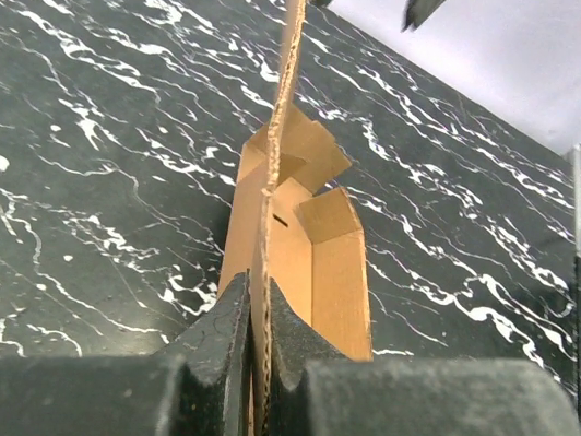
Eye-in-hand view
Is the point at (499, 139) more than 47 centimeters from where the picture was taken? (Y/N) Y
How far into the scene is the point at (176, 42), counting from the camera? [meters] 0.476
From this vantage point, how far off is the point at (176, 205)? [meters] 0.346
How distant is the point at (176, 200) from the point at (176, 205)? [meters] 0.006
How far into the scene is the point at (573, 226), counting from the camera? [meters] 0.563
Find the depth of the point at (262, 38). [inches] 21.6
